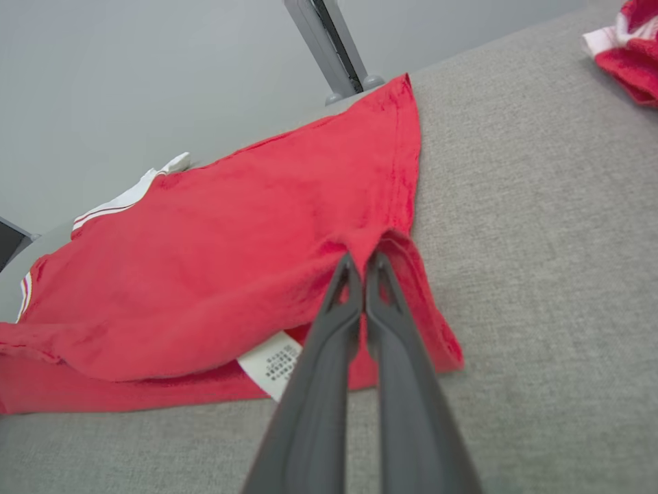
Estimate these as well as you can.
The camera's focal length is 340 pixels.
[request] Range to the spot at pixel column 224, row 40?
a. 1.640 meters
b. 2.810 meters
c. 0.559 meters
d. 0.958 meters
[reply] c
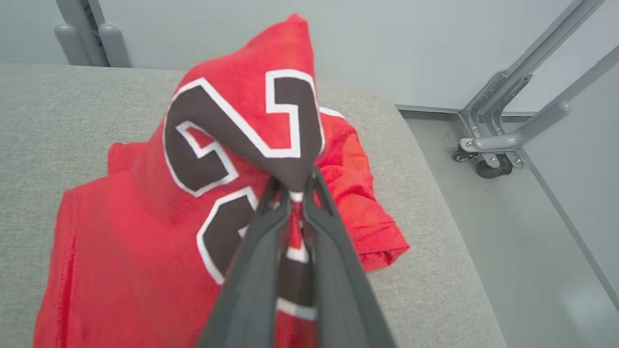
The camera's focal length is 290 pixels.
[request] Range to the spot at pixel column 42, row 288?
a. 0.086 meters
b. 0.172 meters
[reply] b
